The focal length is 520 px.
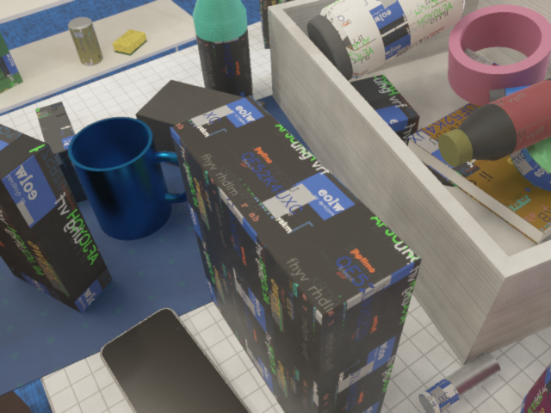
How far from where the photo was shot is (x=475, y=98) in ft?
1.776

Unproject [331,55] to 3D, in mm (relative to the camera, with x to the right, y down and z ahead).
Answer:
(56, -150, 520)

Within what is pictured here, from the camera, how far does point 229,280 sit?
36.3cm

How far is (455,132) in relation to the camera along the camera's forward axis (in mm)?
440

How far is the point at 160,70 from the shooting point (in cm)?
72.5

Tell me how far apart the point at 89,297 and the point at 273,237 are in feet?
0.884

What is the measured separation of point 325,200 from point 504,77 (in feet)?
1.067

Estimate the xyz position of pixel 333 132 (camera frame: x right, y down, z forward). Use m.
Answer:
(0.057, -0.073, 0.514)

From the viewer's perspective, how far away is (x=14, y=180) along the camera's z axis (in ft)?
1.143

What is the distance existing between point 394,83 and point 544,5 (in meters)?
0.184

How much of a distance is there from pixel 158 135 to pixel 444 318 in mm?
341

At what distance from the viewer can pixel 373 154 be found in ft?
1.466

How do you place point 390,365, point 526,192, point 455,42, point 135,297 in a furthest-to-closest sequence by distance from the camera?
point 455,42
point 526,192
point 135,297
point 390,365

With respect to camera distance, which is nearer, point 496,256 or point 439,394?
point 496,256

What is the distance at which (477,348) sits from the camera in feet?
1.311

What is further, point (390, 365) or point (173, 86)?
point (173, 86)

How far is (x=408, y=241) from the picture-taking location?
0.435 m
